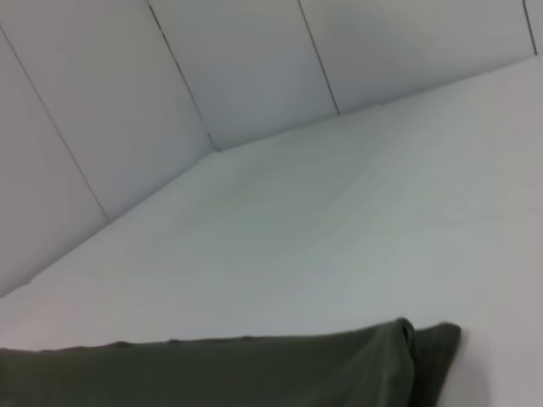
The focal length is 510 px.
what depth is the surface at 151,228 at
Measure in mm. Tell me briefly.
Close to 902 millimeters.

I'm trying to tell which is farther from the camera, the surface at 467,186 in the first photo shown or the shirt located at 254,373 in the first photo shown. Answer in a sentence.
The surface at 467,186 in the first photo shown, it's more distant.

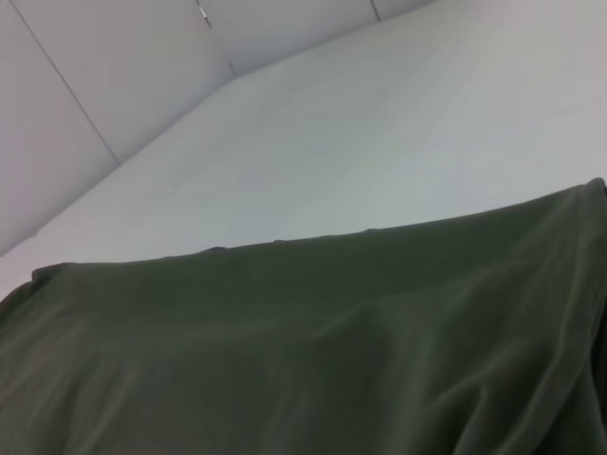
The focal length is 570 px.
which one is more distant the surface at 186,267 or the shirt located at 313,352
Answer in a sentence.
The surface at 186,267 is further away.

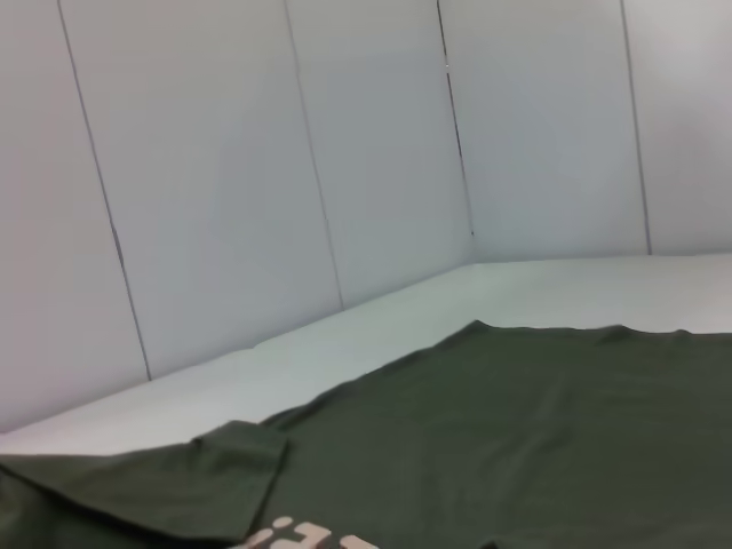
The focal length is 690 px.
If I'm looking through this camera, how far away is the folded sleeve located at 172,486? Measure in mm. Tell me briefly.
Approximately 578 millimeters.

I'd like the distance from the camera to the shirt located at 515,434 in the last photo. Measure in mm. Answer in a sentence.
It's 569 millimeters away.

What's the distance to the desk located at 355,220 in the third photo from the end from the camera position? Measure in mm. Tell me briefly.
Looks like 569 millimeters.

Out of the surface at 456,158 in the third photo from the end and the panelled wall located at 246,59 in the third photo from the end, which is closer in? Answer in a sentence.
I'd say the surface at 456,158 in the third photo from the end.

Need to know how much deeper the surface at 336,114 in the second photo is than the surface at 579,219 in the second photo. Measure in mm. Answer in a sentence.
The surface at 336,114 in the second photo sits 395 millimeters further back.

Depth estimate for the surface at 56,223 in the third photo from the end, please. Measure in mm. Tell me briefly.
About 997 millimeters from the camera.

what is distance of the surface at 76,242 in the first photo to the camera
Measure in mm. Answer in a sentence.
Its depth is about 1023 millimeters.

